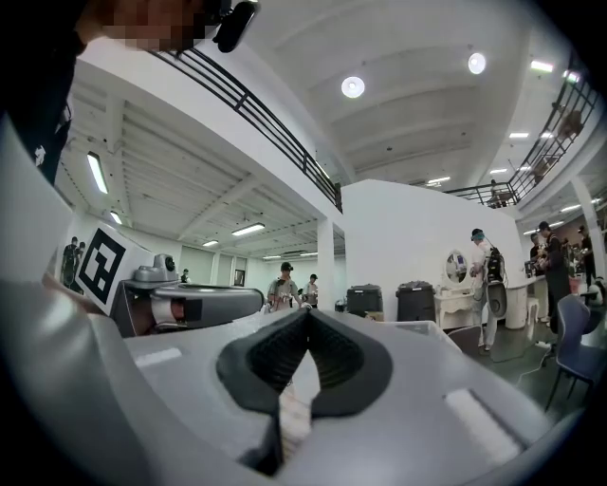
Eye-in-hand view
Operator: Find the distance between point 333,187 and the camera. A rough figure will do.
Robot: 368 cm
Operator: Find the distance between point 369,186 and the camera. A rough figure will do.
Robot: 329 cm
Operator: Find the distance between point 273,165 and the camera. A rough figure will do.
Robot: 163 cm
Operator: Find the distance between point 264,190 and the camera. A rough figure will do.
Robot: 223 cm
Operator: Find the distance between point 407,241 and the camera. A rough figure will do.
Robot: 255 cm
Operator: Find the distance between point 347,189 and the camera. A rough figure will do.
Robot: 360 cm
